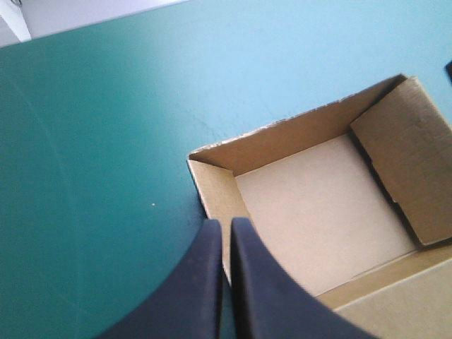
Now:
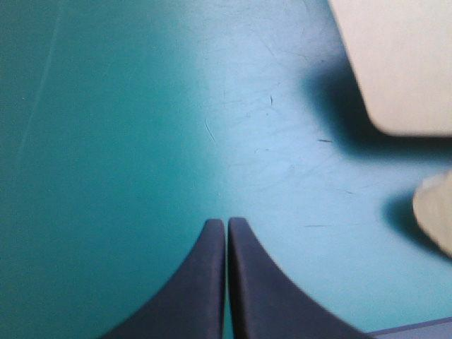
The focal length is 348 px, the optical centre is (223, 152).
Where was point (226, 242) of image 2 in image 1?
on the gripper
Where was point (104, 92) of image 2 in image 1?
out of view
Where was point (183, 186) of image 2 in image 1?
out of view
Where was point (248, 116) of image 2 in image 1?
out of view
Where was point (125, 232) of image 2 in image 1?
out of view
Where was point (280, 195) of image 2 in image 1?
out of view
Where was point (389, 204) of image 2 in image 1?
out of view
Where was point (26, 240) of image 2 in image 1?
out of view
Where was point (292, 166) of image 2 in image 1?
out of view
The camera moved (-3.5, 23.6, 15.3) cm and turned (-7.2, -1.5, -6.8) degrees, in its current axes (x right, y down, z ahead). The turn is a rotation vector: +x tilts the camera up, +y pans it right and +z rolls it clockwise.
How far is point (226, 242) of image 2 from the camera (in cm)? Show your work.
Same point in image 1: it moves with the camera, so can't triangulate
Depth ≈ 10.1 cm
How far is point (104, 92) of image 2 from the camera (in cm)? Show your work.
Same point in image 1: out of view, so can't triangulate
Depth ≈ 27.8 cm
